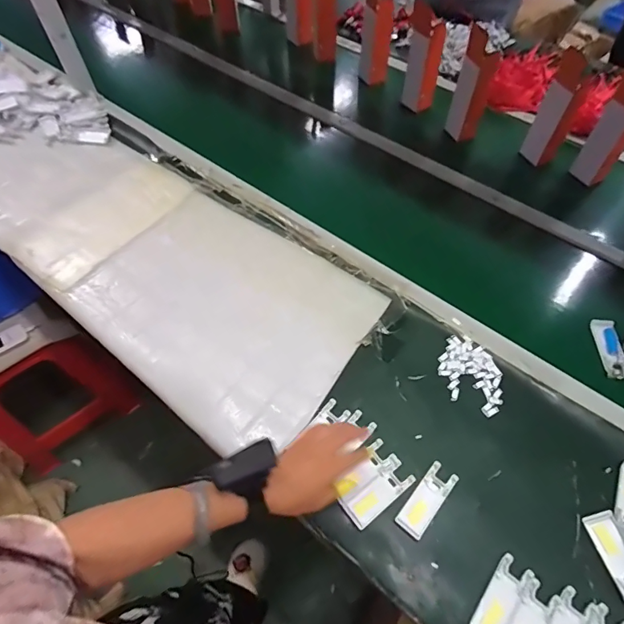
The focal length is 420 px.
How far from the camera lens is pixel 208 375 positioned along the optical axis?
68.5 centimetres

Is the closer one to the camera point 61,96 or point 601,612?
point 601,612

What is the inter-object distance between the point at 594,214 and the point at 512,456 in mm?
700

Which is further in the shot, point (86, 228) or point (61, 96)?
point (61, 96)

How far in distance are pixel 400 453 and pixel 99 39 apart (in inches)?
63.73

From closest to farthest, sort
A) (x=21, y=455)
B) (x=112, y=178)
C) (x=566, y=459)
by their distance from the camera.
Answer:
(x=566, y=459) < (x=112, y=178) < (x=21, y=455)

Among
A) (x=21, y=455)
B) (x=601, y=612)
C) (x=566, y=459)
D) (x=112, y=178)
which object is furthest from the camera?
(x=21, y=455)

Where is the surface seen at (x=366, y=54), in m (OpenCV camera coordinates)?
(0.146, -0.679, 1.143)

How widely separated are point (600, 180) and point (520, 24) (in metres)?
1.152

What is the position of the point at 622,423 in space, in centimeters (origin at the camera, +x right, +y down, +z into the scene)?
(48.9, 17.5, 63.6)

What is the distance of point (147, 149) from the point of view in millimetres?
1001

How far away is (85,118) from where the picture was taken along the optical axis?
3.417ft

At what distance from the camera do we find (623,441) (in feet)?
2.000

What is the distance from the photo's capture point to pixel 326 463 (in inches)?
19.48

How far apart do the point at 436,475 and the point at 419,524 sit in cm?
7.2

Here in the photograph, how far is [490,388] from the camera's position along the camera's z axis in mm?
669

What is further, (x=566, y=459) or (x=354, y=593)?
(x=354, y=593)

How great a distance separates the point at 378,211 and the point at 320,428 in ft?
2.954

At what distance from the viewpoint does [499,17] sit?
4.443 ft

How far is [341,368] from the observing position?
26.89 inches

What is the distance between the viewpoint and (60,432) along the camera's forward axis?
1236mm

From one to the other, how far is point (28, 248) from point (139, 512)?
639mm

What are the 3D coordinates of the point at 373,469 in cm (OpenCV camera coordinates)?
(8.9, 22.7, 59.5)
